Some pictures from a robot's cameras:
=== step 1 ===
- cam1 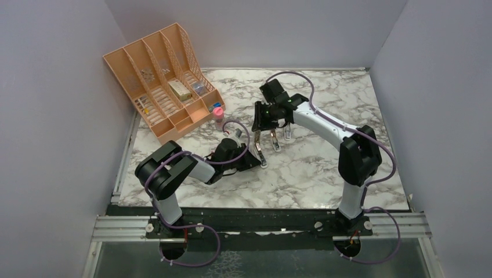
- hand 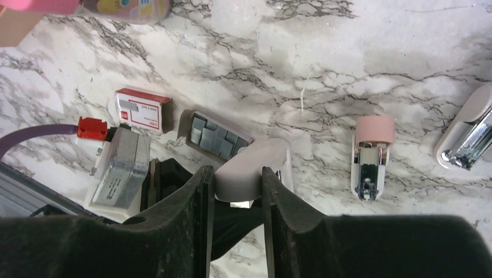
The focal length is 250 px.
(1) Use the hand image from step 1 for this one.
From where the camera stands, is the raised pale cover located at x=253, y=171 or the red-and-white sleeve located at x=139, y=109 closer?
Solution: The raised pale cover
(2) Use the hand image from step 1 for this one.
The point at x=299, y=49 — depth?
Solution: 8.3 inches
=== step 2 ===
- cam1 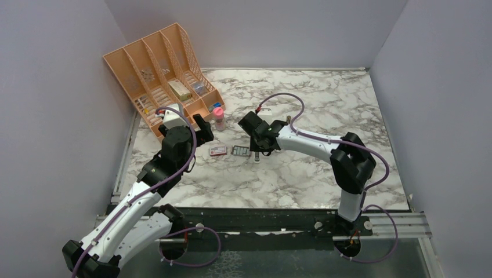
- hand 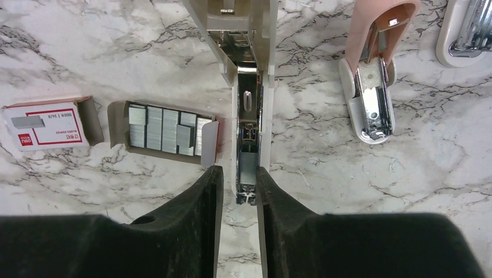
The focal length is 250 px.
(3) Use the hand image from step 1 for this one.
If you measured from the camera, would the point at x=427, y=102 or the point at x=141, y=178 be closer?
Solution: The point at x=141, y=178
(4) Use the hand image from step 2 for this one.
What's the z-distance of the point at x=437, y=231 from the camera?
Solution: 1.3 inches
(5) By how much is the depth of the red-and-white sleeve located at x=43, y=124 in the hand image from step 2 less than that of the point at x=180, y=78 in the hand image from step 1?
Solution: 2.8 inches
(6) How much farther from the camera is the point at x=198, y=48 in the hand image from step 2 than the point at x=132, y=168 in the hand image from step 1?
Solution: 1.0 inches
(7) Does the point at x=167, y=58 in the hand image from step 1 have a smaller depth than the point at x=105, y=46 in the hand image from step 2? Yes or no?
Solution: No
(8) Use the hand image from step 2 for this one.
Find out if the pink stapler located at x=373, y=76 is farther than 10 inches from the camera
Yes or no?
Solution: No
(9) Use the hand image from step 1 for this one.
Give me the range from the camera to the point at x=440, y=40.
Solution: 6.9 inches
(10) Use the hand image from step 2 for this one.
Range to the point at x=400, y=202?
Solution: 7.9 inches
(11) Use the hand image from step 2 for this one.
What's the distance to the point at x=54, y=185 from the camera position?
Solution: 9.2 inches
